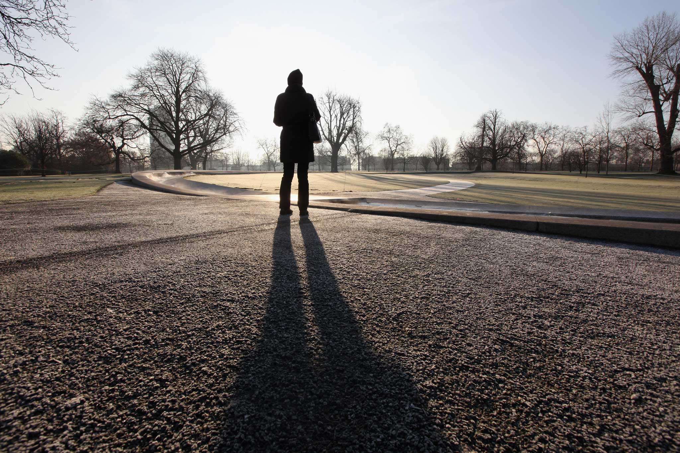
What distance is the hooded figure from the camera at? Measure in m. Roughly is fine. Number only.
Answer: 4.1
